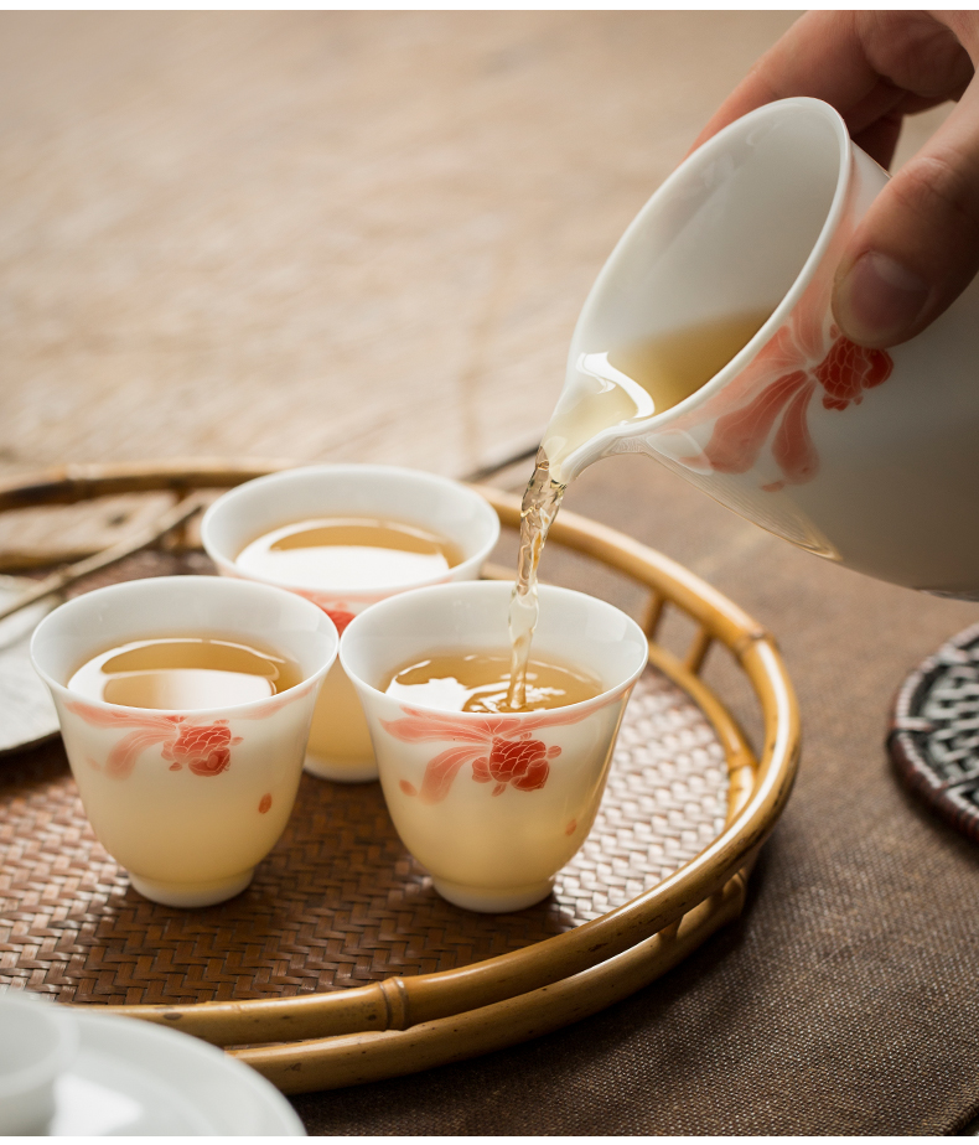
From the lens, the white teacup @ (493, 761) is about 15.3 inches away.
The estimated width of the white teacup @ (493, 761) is 2.7 inches.
